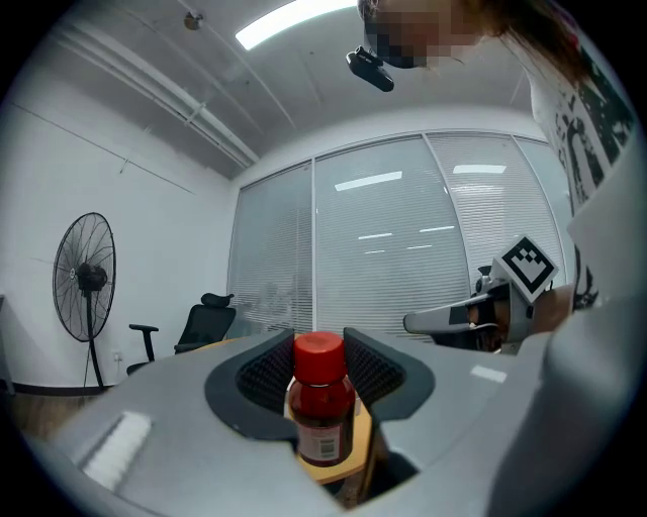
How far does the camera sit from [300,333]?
114.2cm

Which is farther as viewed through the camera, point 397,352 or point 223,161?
point 223,161

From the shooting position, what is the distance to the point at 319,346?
0.093 m

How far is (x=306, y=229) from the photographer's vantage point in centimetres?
130.7

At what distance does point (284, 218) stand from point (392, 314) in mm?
1231

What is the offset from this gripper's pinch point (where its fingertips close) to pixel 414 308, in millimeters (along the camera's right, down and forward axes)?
(614, 288, 770)

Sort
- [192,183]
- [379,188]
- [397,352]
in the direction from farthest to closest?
[192,183]
[379,188]
[397,352]

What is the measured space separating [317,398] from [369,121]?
2.033 metres

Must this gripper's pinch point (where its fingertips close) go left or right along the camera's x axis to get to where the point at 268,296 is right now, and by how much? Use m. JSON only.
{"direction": "left", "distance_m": 0.484}

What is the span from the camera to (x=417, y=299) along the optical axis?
88.8 cm

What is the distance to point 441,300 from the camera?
823 millimetres

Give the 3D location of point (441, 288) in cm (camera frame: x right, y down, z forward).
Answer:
(79.5, 20.8, 83.7)

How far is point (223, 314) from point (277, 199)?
1235 mm

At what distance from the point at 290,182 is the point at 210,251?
1192mm

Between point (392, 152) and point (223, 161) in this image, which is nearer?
point (392, 152)

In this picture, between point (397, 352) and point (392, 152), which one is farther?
point (392, 152)

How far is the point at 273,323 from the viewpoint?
1.253m

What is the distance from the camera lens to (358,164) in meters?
1.243

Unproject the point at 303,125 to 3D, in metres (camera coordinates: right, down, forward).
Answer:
(-0.218, -1.719, 1.617)

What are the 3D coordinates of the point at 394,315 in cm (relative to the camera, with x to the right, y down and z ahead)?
(49.7, 39.5, 92.1)

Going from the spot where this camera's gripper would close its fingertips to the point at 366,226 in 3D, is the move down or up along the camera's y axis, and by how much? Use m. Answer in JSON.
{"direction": "up", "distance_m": 0.283}

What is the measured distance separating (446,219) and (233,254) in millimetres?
2053

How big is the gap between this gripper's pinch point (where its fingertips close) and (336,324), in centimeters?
105.2

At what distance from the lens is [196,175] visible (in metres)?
1.424

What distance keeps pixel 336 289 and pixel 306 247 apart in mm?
425

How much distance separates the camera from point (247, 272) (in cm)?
147.5

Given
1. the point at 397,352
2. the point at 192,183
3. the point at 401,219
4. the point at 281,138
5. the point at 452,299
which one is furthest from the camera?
the point at 281,138
